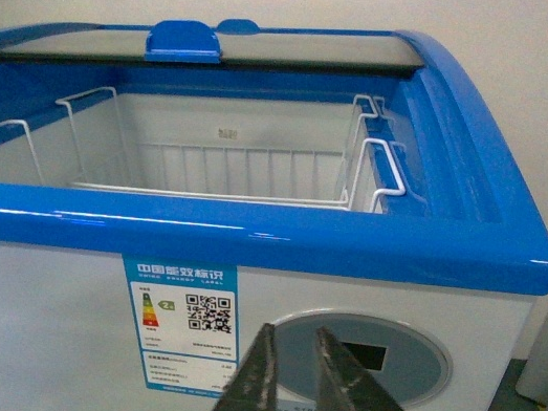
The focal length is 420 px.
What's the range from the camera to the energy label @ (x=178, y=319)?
26.7 cm
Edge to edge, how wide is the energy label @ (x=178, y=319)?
6.9 cm
